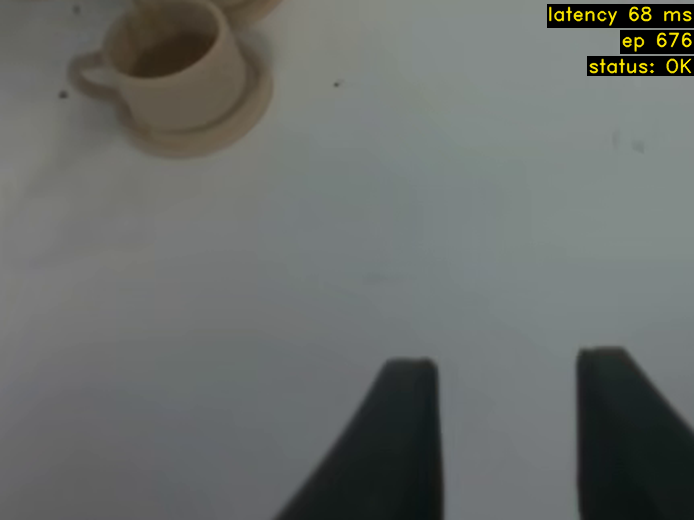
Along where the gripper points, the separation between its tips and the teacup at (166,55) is 346 mm.
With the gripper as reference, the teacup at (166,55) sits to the left.
